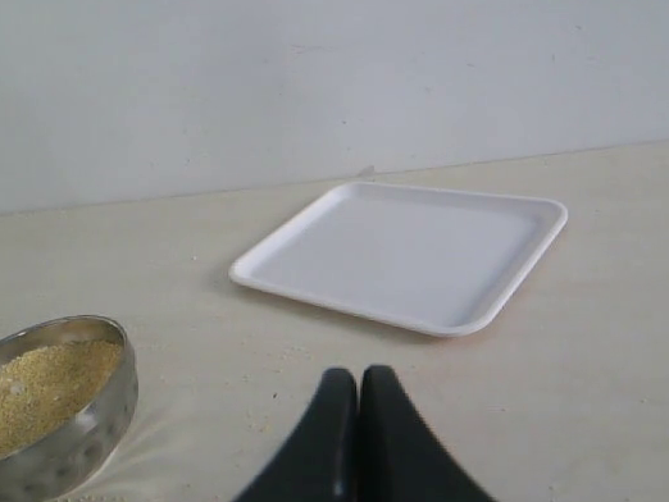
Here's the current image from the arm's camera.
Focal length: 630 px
Give me the direct distance from the point at (x=276, y=468) to the point at (x=522, y=150). Give it in inches. No need to be exact. Leave out the unit.
=> 24
The point at (x=246, y=420) is further than the point at (x=604, y=443) by how much, in inches? No need to be exact. Leave out the unit.
=> 3
What is the true 3D distance from the point at (x=518, y=447) to the point at (x=271, y=49), in inches? No need to be exact. Leave out the unit.
=> 19
Does the point at (x=276, y=468) fall at a range of less than 6 inches from the camera? Answer yes or no.
=> Yes.
Between the point at (x=271, y=49) and the point at (x=518, y=447), what's closest to the camera?
=> point at (x=518, y=447)
